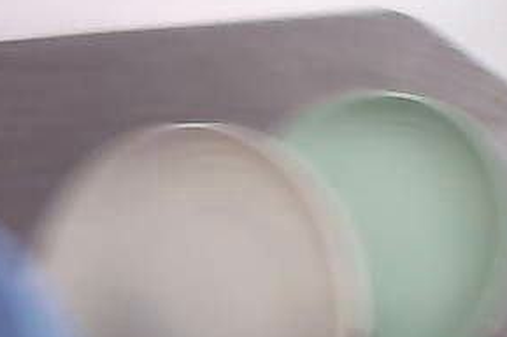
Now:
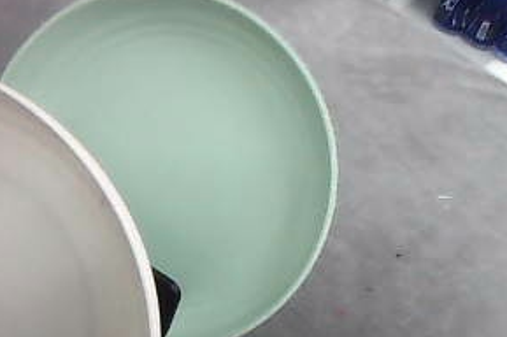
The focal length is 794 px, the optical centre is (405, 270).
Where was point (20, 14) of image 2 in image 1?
[274, 117]
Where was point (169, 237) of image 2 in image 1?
[367, 295]
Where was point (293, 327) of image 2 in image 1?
out of view
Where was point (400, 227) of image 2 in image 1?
out of view
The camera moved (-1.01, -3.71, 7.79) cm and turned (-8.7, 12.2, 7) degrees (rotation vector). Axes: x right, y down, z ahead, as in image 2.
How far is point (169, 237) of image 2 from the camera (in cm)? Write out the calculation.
Match in image 1: (367, 295)
Lens distortion: small
Without the rotation = (367, 295) rotated by (8.7, -12.2, -7) degrees = (188, 188)
Shift in y = 188 - 237 = -49 px
Pixels from centre = 188 - 270 = -82 px
Depth = (focal length * move down - pixels from centre * move ahead) / shift = (794 * (-3.71) - (-82) * 7.79) / (-49) = (-2945.74 - (-638.78)) / (-49) = -2306.96 / (-49) = 47.1 cm
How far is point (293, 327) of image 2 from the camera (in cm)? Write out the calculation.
Match in image 1: out of view, so can't triangulate
Depth by eye ≈ 53.2 cm
